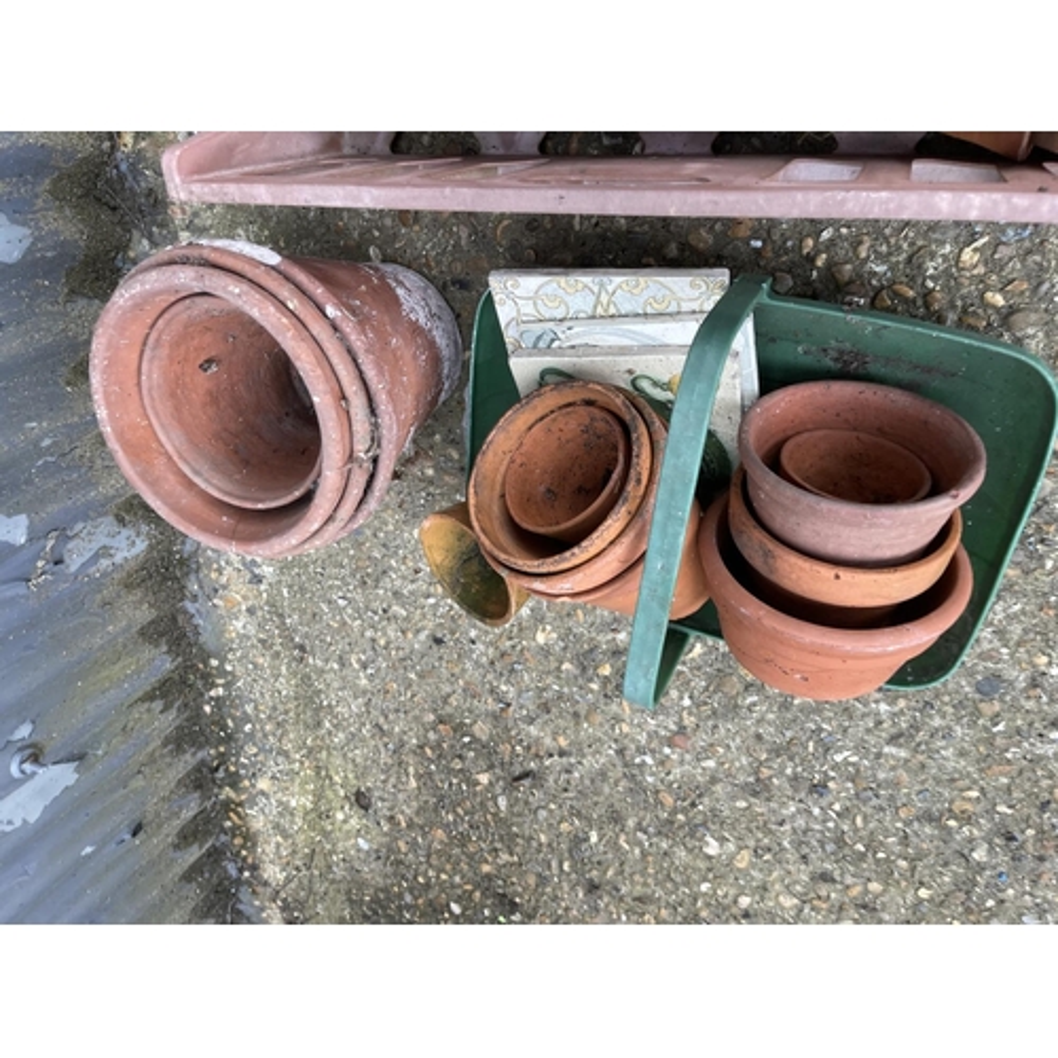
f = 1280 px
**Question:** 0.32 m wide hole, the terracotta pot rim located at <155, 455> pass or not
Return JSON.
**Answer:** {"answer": true}

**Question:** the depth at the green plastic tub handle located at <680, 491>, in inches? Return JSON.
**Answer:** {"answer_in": 27.6}

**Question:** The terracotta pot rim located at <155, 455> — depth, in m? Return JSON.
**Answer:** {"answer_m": 0.931}

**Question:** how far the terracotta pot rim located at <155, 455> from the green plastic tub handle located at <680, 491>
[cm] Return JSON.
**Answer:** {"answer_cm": 42.4}

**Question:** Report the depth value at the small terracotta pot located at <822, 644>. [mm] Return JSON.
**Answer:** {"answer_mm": 757}

